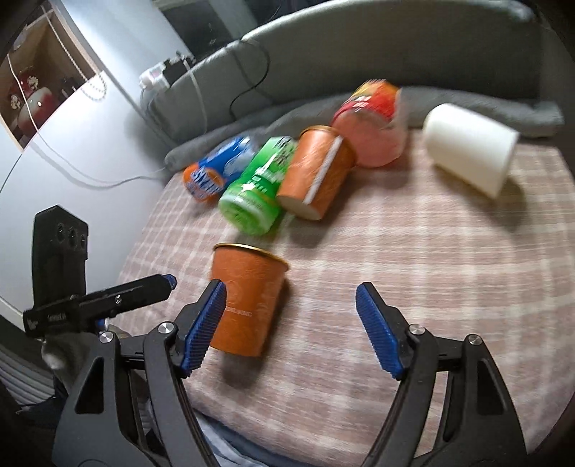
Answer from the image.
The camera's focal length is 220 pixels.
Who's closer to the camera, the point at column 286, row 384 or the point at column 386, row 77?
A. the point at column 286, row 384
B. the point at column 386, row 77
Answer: A. the point at column 286, row 384
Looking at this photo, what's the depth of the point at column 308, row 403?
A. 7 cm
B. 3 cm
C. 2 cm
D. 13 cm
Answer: D. 13 cm
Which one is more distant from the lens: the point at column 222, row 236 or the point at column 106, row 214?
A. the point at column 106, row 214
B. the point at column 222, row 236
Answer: A. the point at column 106, row 214
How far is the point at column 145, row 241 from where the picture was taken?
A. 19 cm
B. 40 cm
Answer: B. 40 cm
